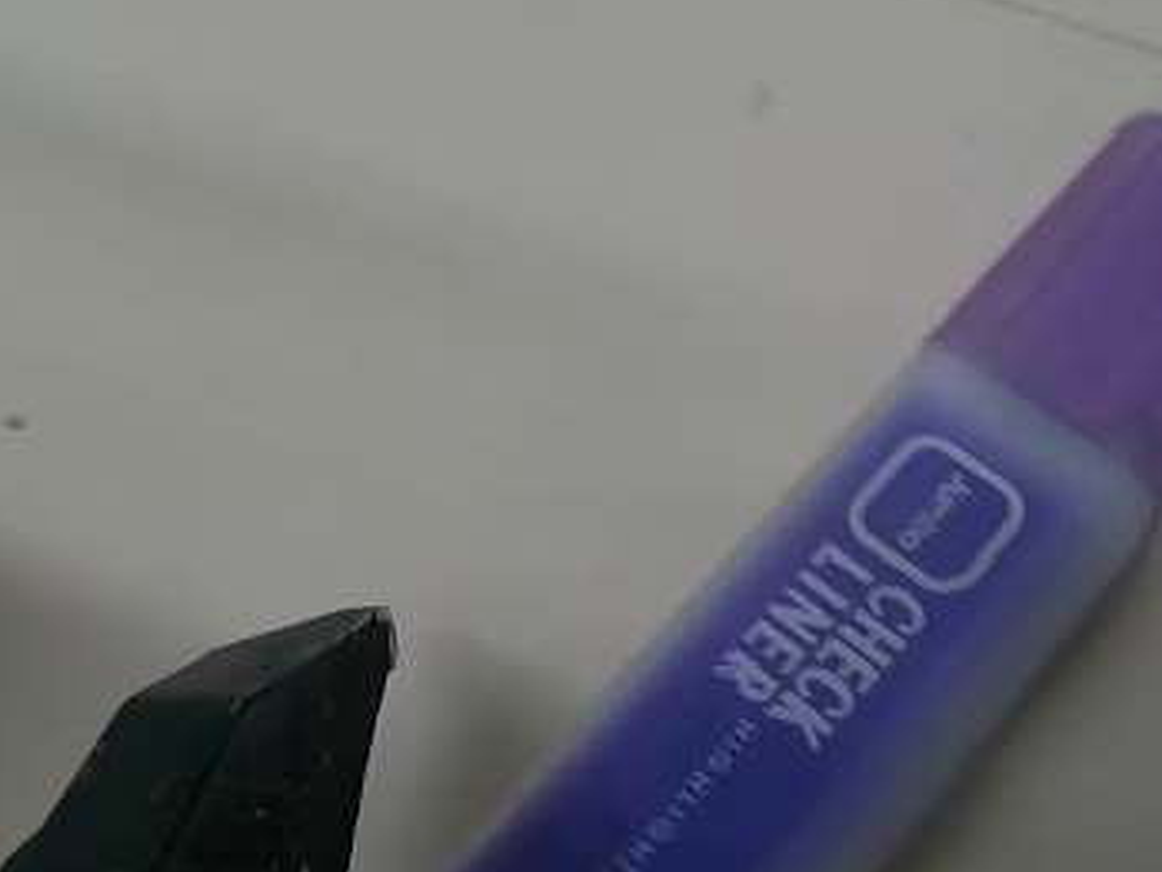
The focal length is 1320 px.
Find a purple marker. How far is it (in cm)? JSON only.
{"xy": [820, 757], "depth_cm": 9.9}
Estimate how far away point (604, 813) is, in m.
0.099
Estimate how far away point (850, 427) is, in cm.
11.4
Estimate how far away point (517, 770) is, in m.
0.113
